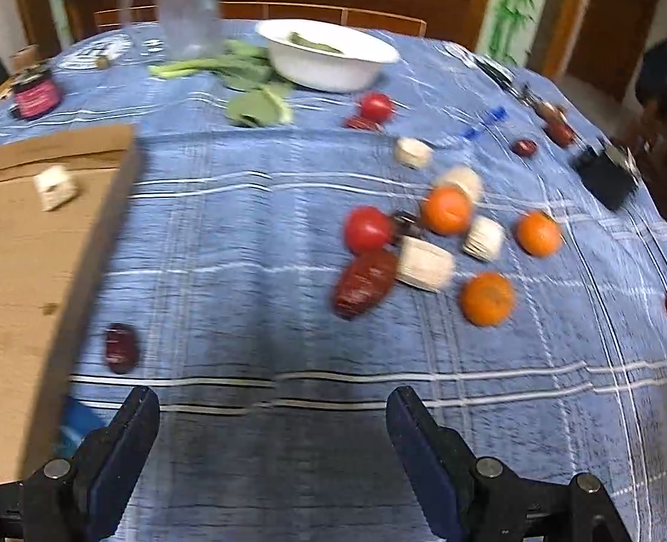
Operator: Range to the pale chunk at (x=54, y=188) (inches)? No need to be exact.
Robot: 8 in
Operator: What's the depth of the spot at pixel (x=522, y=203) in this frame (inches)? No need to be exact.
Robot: 12 in
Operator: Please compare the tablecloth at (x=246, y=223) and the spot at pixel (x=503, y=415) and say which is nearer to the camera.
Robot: the spot at pixel (x=503, y=415)
